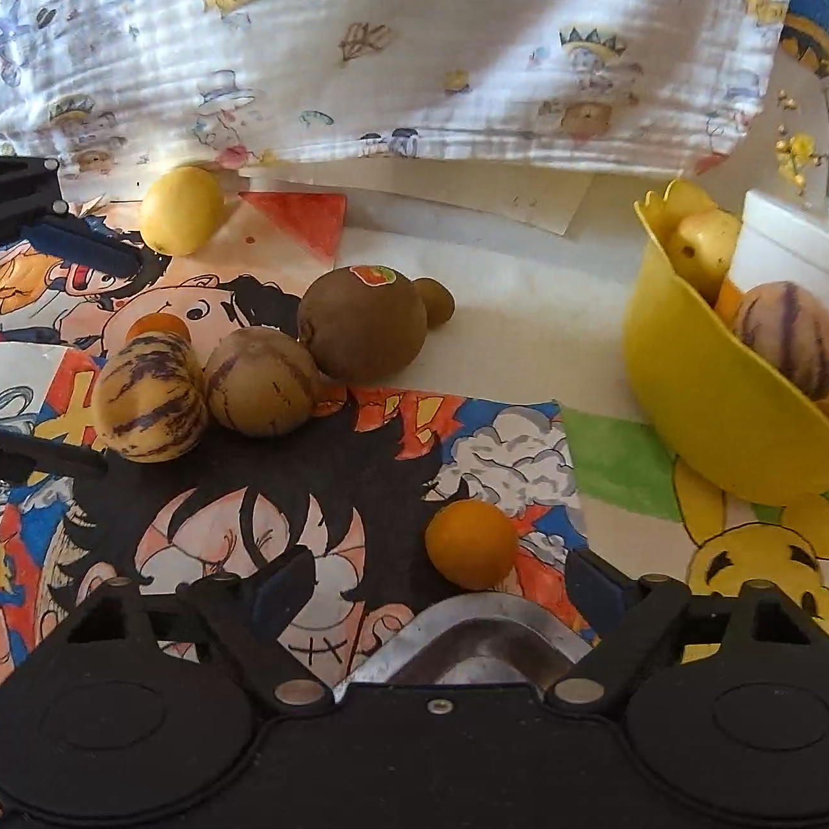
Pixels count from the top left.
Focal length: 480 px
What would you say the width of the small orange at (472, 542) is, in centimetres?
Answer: 3.6cm
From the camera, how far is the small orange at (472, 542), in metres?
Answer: 0.168m
